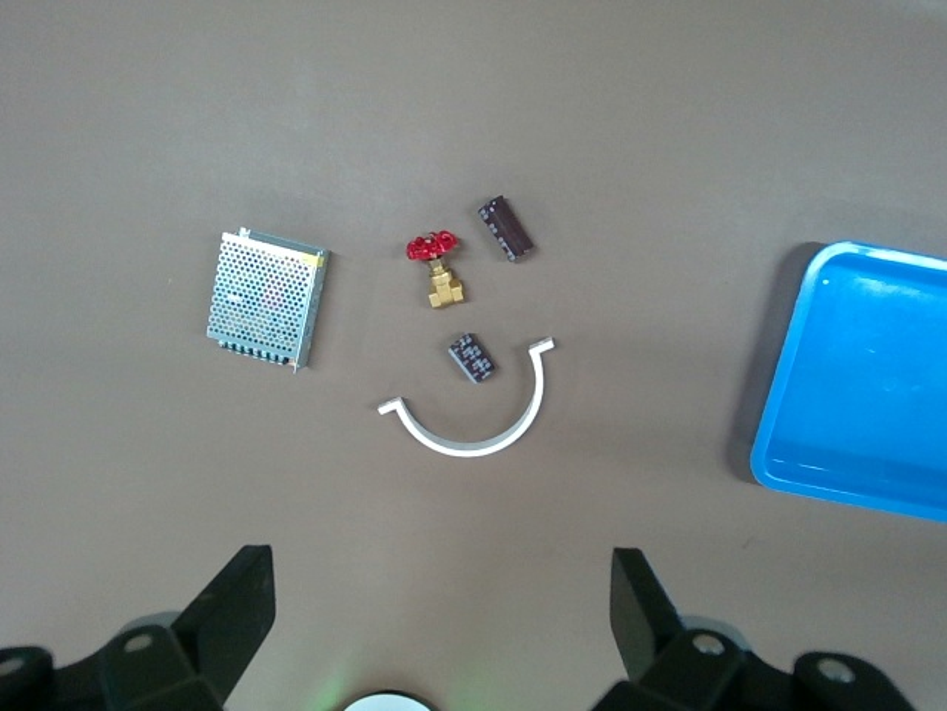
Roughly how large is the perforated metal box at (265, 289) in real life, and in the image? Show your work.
Real size ≈ 12.9 cm
Edge pixels: (252, 356), (277, 237)
Apparent size = √((277 - 252)² + (356 - 237)²) = 122 px
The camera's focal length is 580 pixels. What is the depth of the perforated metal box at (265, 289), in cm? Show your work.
Distance = focal length · real size / apparent size = 580 · 12.9 / 122 = 61.3 cm
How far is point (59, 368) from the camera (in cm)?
64.2
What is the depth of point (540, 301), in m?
0.607
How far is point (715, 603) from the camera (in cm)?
66.7
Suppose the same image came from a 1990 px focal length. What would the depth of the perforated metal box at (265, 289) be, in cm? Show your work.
Distance = focal length · real size / apparent size = 1990 · 12.9 / 122 = 210.4 cm
